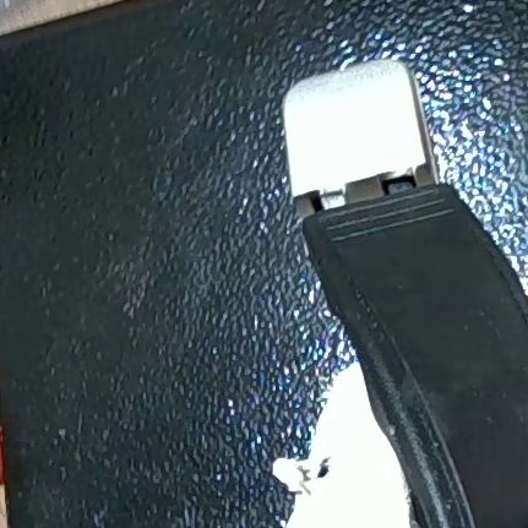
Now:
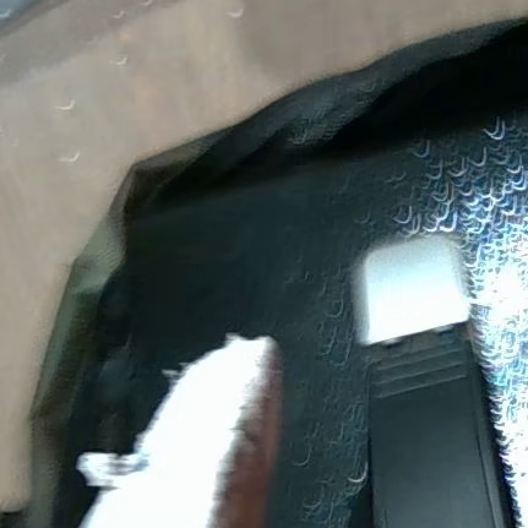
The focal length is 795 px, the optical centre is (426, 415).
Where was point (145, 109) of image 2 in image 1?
hidden
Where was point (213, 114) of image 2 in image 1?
hidden
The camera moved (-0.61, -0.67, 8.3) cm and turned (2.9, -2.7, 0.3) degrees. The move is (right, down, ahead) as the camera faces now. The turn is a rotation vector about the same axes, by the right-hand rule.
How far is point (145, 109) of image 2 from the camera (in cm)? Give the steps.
Match in image 1: hidden, so can't triangulate
Depth by eye ≈ 43.3 cm
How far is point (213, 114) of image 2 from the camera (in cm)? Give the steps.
Match in image 1: hidden, so can't triangulate
Depth by eye ≈ 42.1 cm
